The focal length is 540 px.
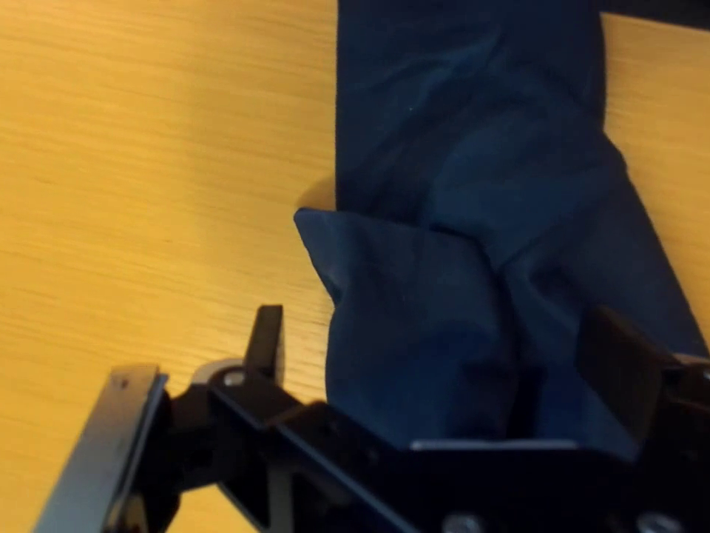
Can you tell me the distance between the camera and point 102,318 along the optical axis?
0.301 meters

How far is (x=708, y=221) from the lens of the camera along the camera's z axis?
0.245 meters

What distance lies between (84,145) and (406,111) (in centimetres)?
16.1

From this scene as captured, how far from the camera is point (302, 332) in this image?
0.287 meters

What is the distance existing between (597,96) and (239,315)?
0.198 meters

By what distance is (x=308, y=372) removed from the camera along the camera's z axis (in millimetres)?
295

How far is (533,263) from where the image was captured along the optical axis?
9.24 inches

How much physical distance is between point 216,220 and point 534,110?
0.157 meters

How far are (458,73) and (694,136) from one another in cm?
10.3

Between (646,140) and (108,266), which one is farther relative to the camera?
(108,266)

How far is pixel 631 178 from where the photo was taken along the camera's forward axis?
0.243 metres

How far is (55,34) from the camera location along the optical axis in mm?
252

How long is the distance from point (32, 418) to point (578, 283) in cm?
32.3

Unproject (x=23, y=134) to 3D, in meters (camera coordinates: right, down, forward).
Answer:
(-0.169, -0.067, 0.270)

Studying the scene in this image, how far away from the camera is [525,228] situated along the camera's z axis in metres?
0.234

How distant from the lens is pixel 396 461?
0.084 m

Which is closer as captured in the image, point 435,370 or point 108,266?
point 435,370

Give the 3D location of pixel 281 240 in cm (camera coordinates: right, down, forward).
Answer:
(-3.7, -1.3, 27.2)

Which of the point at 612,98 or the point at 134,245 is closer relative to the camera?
the point at 612,98

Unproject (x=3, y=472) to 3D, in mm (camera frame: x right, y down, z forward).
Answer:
(-231, 135, 348)

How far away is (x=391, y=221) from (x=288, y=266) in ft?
0.206
